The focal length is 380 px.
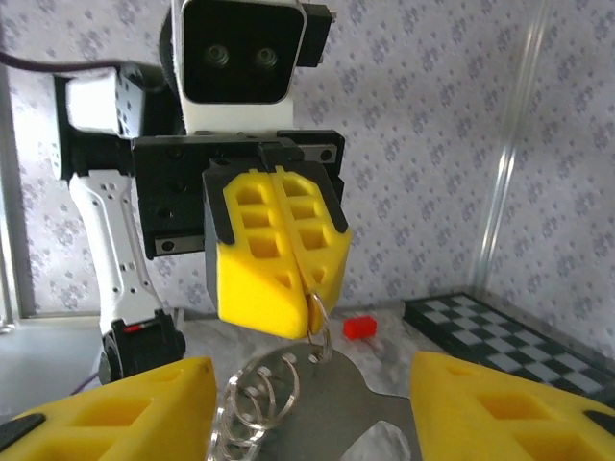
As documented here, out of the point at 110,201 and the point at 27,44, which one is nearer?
the point at 110,201

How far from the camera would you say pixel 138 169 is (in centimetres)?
15.1

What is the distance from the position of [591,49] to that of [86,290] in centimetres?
108.2

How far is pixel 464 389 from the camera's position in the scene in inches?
2.81

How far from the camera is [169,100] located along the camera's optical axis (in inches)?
10.70

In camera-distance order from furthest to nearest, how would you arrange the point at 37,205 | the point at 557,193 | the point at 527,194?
1. the point at 527,194
2. the point at 557,193
3. the point at 37,205

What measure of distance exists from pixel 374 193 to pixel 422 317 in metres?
0.282

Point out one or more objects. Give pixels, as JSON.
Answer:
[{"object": "thin keyring", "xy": [317, 313]}]

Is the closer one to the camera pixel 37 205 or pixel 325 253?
pixel 325 253

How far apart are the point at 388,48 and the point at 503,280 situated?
605 mm

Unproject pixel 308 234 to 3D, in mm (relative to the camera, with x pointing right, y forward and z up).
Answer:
(0, 140, -1)

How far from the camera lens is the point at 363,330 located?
2.388ft

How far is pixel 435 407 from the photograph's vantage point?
0.239ft

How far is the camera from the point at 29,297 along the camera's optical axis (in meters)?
0.696

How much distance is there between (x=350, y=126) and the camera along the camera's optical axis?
30.55 inches

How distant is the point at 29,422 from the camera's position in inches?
2.47

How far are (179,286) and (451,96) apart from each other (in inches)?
27.99

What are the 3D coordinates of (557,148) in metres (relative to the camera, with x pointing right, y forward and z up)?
(0.524, 0.782, 0.174)
